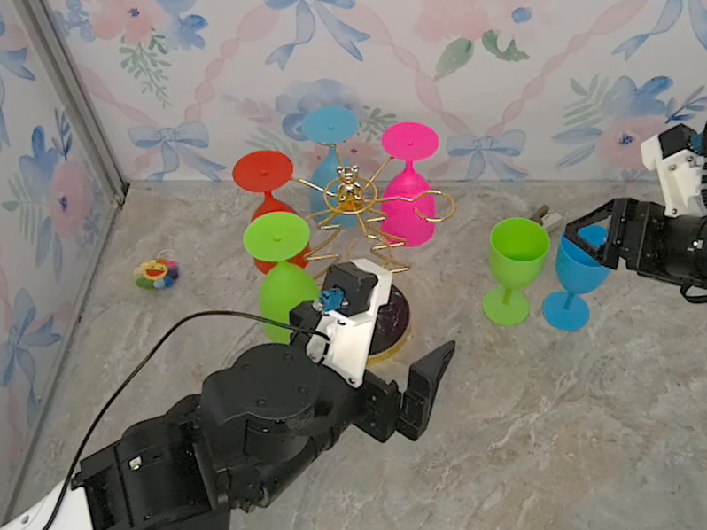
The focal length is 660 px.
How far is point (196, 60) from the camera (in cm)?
107.0
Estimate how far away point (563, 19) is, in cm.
102.2
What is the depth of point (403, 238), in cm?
91.7
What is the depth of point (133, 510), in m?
0.417
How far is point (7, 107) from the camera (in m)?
0.923
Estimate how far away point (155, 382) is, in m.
0.982
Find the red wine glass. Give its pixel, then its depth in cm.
(266, 171), 82.7 cm
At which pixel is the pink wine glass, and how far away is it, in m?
(408, 198), 0.813 m
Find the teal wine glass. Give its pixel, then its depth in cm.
(330, 127), 88.1 cm
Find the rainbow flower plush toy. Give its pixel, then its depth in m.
(153, 273), 1.085 m
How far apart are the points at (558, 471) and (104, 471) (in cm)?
64.1
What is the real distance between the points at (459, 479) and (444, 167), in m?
0.583
